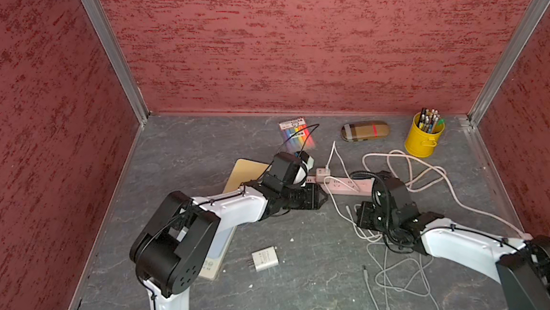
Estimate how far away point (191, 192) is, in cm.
103.2
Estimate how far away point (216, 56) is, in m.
1.076
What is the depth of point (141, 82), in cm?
116.9
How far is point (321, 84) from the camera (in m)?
1.158
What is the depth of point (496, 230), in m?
0.964
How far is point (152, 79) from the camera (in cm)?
115.2
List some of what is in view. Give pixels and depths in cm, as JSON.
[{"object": "small white charger block", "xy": [265, 258], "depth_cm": 88.2}, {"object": "plaid brown glasses case", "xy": [350, 132], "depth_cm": 114.4}, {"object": "yellow metal pencil bucket", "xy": [419, 143], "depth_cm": 107.0}]
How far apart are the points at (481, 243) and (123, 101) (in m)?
1.093
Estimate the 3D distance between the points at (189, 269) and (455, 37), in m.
0.957
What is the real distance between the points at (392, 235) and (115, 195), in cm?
84.1
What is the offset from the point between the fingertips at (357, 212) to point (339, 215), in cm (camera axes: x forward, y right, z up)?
5.0, -4.1, -1.6
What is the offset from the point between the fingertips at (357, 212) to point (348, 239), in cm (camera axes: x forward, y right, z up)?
1.1, -2.3, -7.4
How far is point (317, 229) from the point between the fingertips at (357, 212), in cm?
12.0
